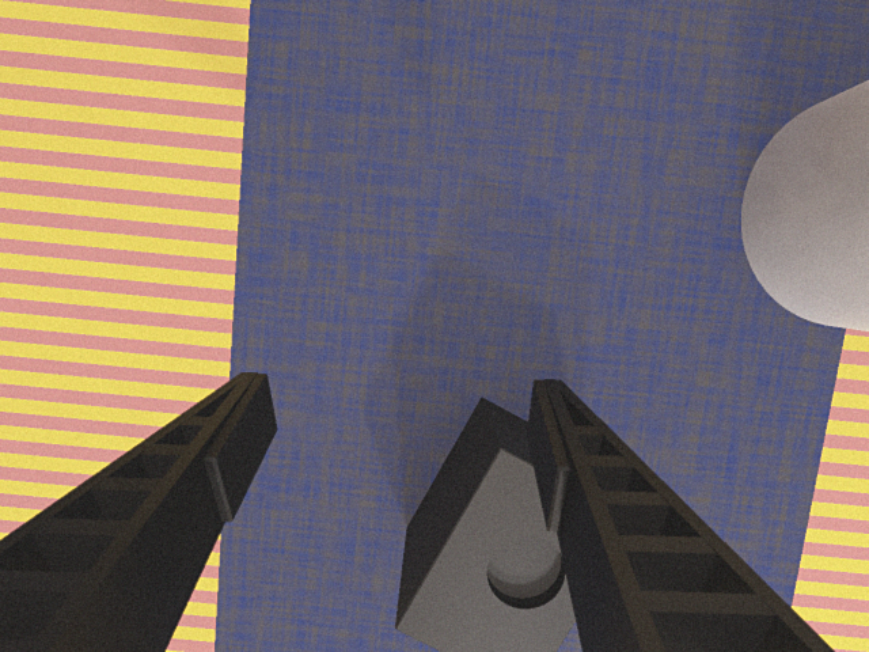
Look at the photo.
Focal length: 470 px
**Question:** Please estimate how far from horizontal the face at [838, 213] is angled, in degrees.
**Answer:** 89°

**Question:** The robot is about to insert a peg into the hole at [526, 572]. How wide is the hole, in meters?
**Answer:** 0.027 metres

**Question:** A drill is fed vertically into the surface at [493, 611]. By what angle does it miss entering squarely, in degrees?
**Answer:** 0°

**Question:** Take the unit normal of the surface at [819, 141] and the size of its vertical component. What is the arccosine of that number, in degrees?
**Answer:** 89°

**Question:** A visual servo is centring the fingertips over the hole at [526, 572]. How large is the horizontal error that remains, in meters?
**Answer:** 0.080 metres

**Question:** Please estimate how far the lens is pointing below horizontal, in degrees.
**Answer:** 84°

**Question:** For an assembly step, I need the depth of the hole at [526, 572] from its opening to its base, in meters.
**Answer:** 0.006 metres

